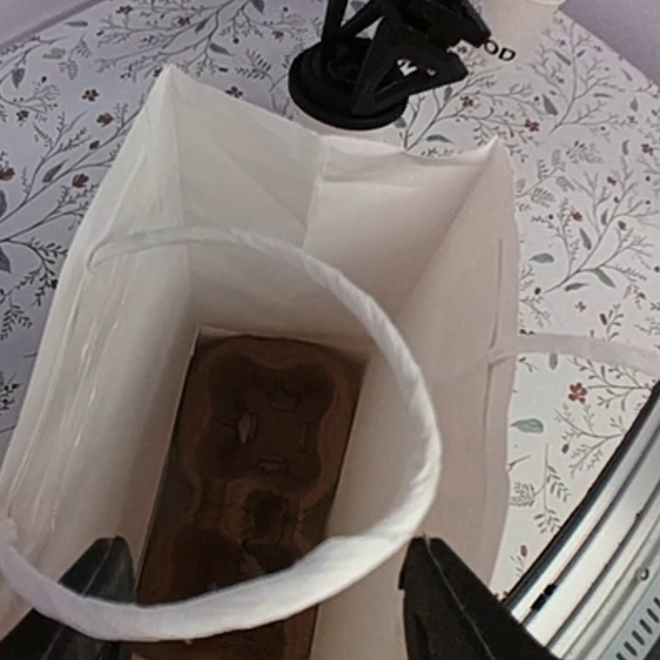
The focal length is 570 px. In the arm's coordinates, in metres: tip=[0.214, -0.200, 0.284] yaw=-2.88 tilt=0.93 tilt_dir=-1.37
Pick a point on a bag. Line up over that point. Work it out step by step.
Bag: at (236, 221)
Where the gripper would land: (237, 559)
Error right in the image ≈ -0.006 m
Error up in the image ≈ 0.116 m
Image right, in the arm's axes = (cos(yaw), sin(yaw)) = (cos(-2.88), sin(-2.88)) = (-0.966, -0.259)
Image up, in the arm's axes = (-sin(yaw), cos(yaw)) = (0.259, -0.966)
Move = error right × image right + error up × image up = -0.006 × (-0.966, -0.259) + 0.116 × (0.259, -0.966) = (0.036, -0.111) m
Target = tip + move = (0.214, -0.200) + (0.036, -0.111) = (0.250, -0.311) m
Length of the move = √(0.036² + (-0.111)²) = 0.117 m
Lined up already (within 0.02 m)? 0.117 ≥ 0.02, so no
